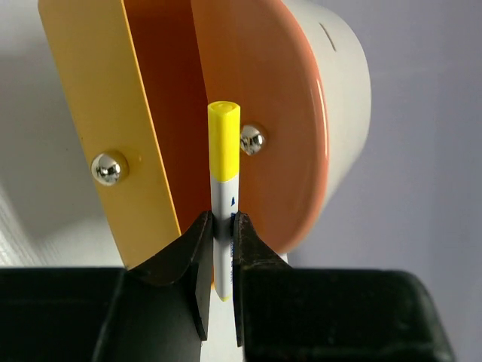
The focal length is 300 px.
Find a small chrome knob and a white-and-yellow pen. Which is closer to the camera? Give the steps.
Small chrome knob: pixel (109, 167), depth ~ 18.6 cm
White-and-yellow pen: pixel (223, 113), depth ~ 10.9 cm
Comparison: 10.9 < 18.6
Closer: white-and-yellow pen
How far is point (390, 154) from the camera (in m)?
0.560
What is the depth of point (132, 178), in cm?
19.6
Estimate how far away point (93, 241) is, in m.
0.327
